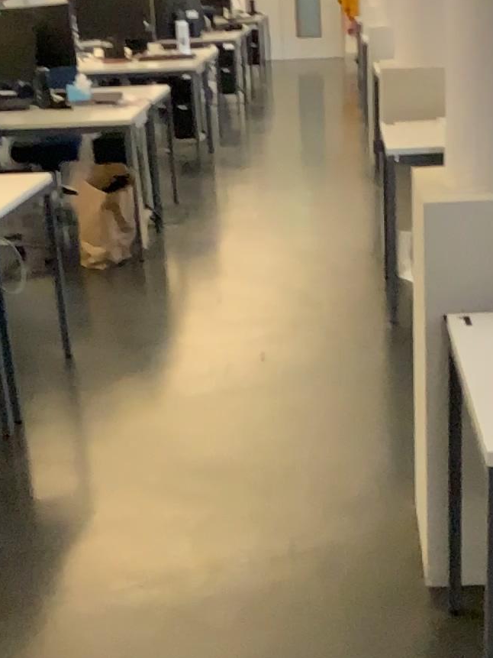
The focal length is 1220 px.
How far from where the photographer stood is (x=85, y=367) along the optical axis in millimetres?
4876

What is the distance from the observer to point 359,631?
280 cm

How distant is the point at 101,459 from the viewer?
3946mm

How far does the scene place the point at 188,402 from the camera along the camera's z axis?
14.5ft

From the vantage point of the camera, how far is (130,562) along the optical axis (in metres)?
3.22

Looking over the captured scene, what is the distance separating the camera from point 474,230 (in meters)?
2.72

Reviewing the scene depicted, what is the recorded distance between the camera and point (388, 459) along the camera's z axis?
379 cm

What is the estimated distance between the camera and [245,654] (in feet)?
8.98
